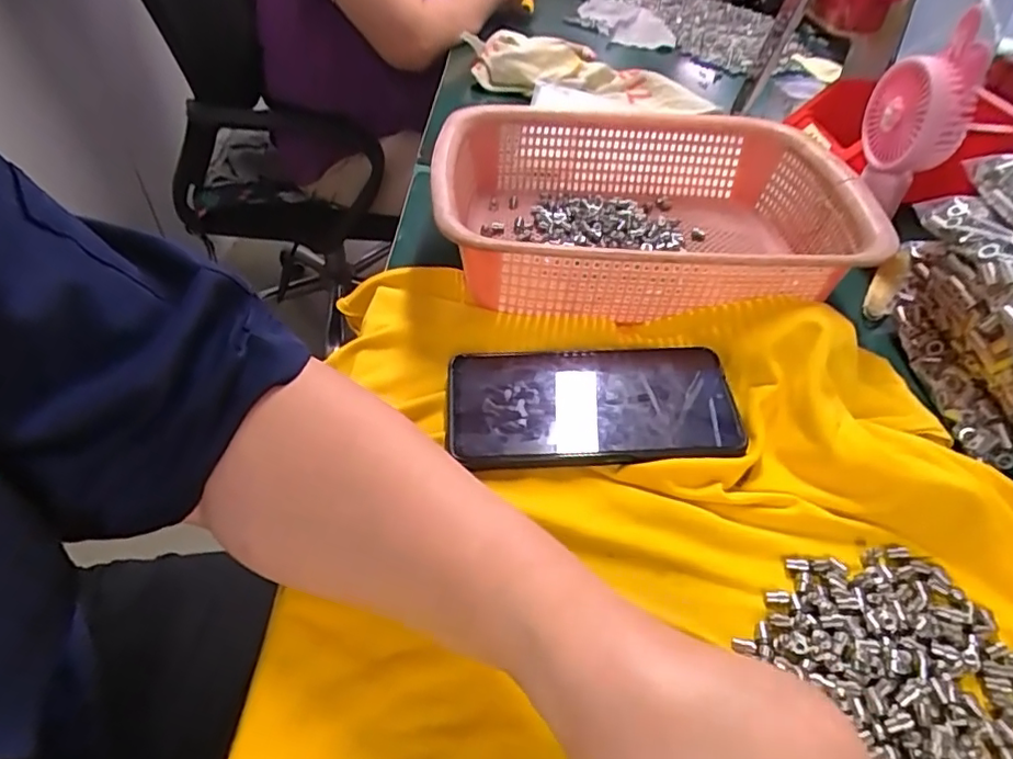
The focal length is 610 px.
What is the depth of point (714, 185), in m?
0.41
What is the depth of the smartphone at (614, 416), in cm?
34.9
